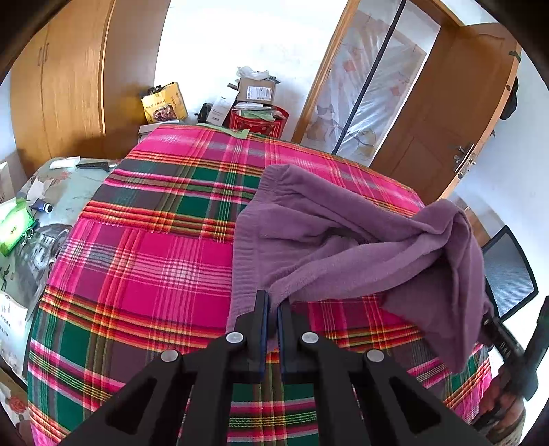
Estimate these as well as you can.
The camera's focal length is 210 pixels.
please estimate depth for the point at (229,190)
0.292 meters

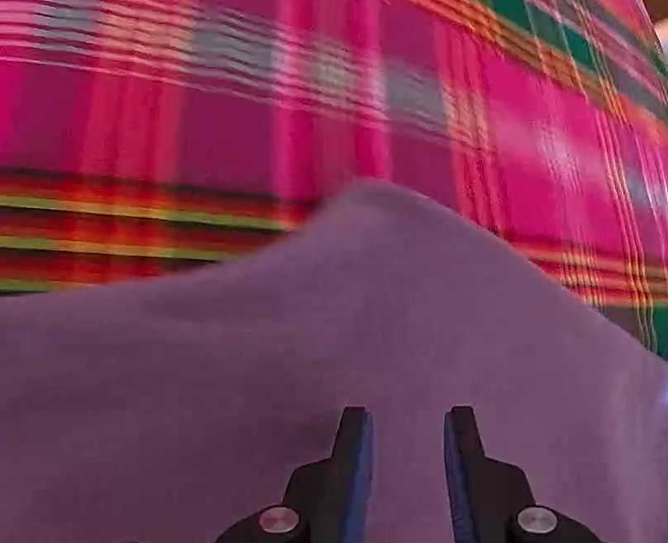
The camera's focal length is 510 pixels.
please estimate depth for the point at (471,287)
0.163 meters

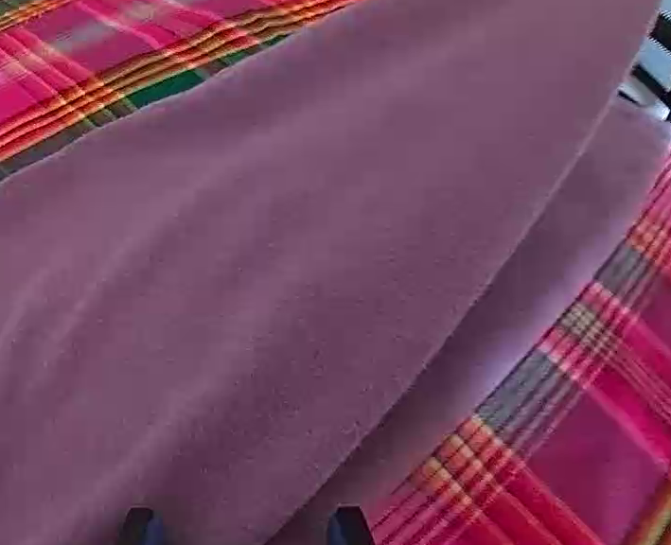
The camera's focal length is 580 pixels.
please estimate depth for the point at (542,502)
0.148 meters

